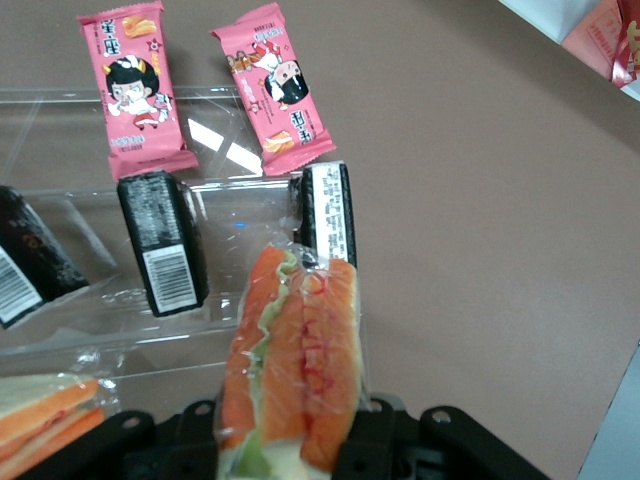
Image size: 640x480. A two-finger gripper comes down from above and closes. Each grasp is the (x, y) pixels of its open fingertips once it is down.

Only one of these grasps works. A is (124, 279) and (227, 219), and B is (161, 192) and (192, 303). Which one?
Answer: A

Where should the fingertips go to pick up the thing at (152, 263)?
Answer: [[126, 254], [220, 232]]

